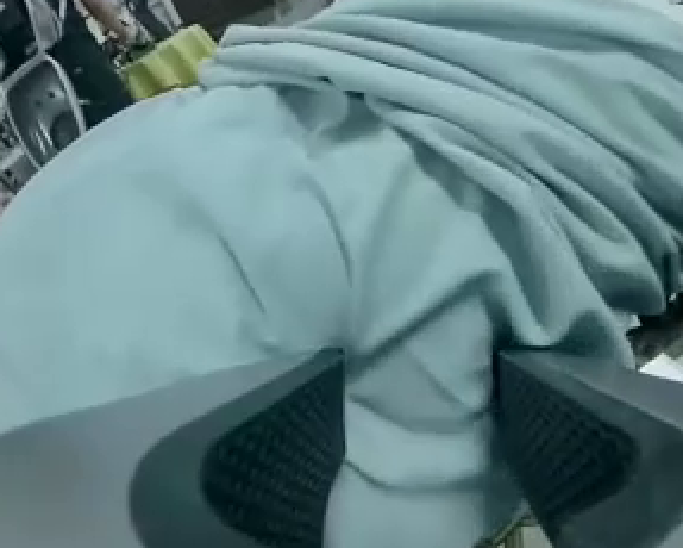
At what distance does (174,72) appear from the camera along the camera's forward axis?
1584 mm

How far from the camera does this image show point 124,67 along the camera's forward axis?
1.495m

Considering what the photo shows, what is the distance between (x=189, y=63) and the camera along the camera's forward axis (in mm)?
1587

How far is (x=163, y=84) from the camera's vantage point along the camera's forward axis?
158.9 cm
